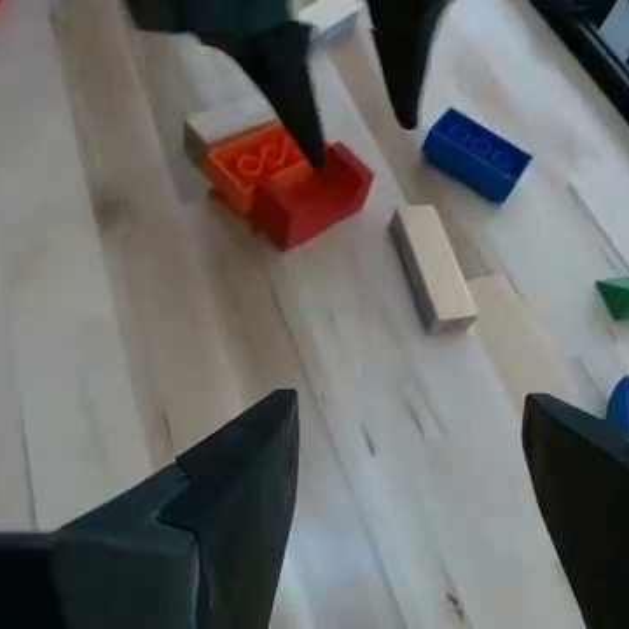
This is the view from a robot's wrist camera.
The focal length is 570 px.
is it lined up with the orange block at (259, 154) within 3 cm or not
no
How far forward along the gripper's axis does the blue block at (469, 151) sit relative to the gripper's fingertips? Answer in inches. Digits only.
11.0
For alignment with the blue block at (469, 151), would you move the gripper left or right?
right
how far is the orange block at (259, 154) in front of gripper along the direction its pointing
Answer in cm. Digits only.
23.1
